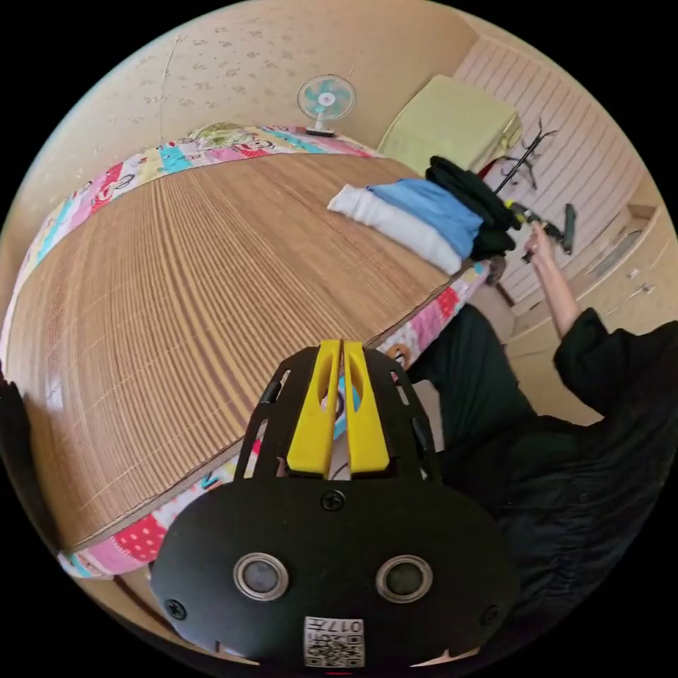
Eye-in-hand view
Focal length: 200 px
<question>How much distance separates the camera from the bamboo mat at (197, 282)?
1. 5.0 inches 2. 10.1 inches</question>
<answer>2. 10.1 inches</answer>
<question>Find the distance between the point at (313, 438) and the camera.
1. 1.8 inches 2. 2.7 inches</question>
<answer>2. 2.7 inches</answer>
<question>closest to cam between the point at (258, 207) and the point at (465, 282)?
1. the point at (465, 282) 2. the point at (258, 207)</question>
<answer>2. the point at (258, 207)</answer>
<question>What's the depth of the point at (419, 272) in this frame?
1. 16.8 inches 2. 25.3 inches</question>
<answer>1. 16.8 inches</answer>
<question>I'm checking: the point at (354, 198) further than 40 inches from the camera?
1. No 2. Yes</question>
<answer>1. No</answer>
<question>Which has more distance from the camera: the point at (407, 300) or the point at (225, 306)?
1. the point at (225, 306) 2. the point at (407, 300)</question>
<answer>2. the point at (407, 300)</answer>
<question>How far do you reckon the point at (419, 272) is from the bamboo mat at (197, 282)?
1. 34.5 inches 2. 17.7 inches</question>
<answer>2. 17.7 inches</answer>
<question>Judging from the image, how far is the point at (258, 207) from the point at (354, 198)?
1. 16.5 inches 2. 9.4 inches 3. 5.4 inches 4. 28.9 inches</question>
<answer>2. 9.4 inches</answer>
